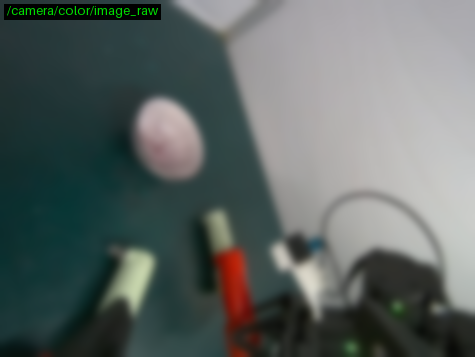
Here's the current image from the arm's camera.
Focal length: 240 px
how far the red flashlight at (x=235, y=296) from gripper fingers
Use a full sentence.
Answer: Measured from the fingertips, the red flashlight at (x=235, y=296) is 9.4 in away.
